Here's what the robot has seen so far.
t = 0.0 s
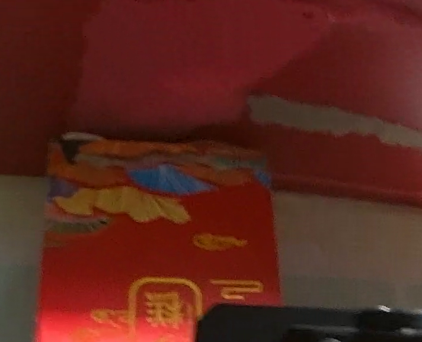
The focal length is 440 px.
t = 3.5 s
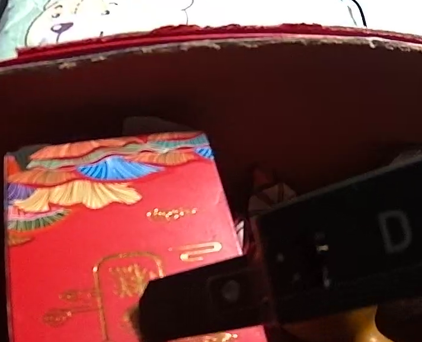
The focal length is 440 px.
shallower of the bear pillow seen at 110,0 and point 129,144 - point 129,144
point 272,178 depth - 22.7 cm
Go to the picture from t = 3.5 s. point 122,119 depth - 18.0 cm
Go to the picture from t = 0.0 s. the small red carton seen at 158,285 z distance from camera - 13.4 cm
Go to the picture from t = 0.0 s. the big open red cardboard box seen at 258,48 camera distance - 12.8 cm
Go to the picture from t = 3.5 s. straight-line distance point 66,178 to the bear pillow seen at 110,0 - 30.1 cm
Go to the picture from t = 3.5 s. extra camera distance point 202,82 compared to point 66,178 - 2.4 cm
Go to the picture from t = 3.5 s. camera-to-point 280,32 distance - 16.6 cm
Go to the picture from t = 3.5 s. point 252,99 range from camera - 18.5 cm
